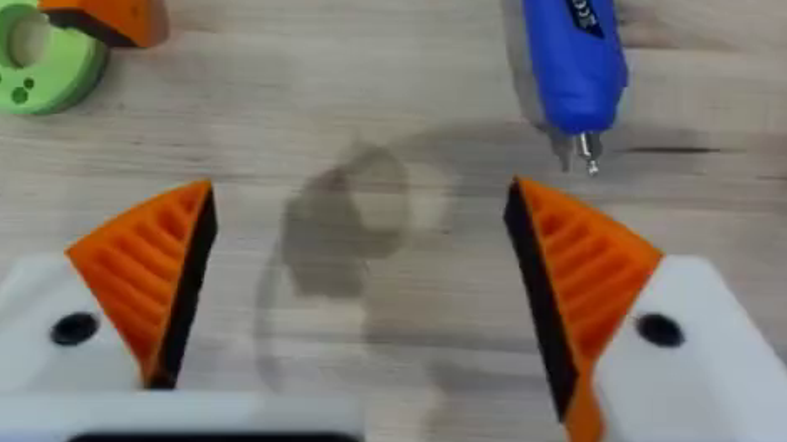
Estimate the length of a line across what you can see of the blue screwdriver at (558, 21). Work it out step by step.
True span ≈ 4.4 cm
Edges: (528, 27), (613, 11)
Span in pixels = √((613 - 528)² + (27 - 11)²) = 86 px
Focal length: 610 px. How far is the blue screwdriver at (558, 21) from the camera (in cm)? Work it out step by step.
Distance from the camera = focal length · true span / span in pixels = 610 · 4.4 / 86 = 31.2 cm
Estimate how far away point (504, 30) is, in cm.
36.0
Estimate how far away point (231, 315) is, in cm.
36.4
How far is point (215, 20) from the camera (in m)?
0.369
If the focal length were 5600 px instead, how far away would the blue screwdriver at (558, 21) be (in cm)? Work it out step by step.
Distance from the camera = focal length · true span / span in pixels = 5600 · 4.4 / 86 = 286.5 cm
